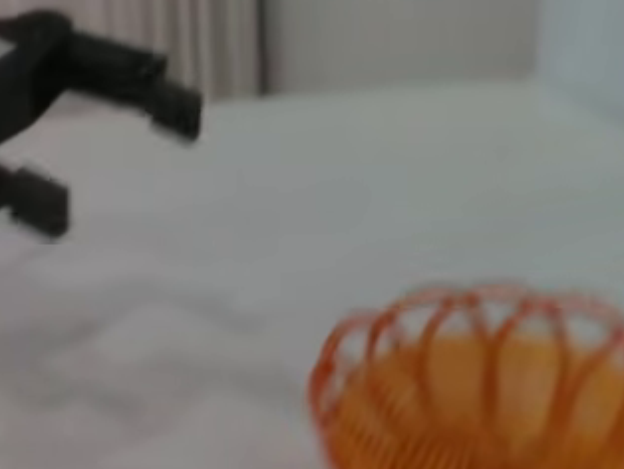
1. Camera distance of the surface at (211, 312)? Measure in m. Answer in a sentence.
The depth is 0.519 m.
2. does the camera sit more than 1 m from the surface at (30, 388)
no
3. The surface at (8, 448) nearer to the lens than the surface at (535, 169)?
yes
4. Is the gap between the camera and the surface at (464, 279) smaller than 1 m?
yes
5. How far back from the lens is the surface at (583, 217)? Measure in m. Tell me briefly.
Roughly 0.619 m from the viewpoint.
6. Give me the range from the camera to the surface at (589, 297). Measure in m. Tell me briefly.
0.527 m, roughly.
